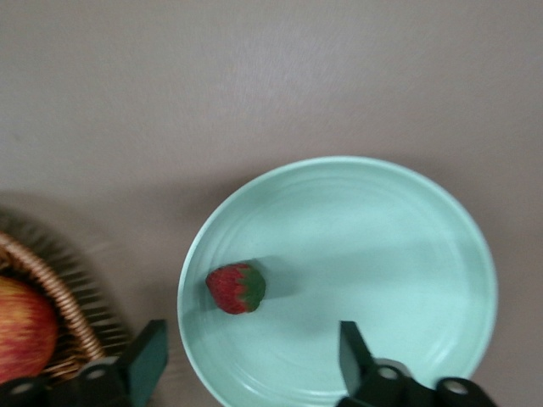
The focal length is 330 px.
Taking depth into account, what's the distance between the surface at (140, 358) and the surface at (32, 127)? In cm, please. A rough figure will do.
17 cm
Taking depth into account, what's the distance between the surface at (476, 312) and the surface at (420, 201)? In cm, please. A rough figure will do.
8 cm
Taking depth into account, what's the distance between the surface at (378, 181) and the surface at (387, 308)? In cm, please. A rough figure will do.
9 cm
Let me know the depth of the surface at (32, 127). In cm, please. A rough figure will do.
21 cm
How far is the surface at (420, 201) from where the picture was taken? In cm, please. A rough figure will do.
20 cm
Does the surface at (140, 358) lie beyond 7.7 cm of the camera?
yes
